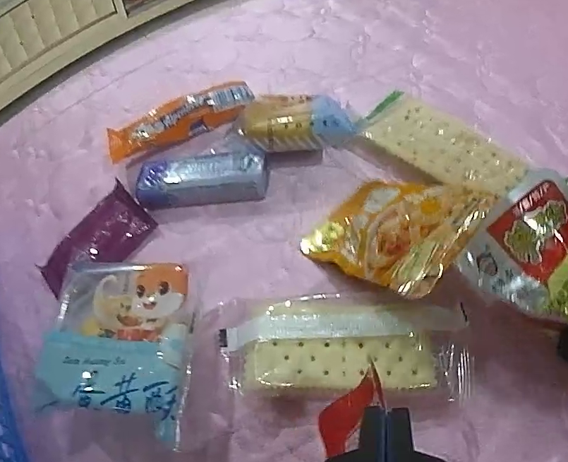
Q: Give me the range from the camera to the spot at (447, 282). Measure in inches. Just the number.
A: 7.6
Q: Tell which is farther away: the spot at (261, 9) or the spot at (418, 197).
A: spot at (261, 9)
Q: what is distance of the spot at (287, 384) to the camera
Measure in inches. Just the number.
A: 6.5
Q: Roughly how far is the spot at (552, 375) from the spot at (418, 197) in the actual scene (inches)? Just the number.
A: 4.3
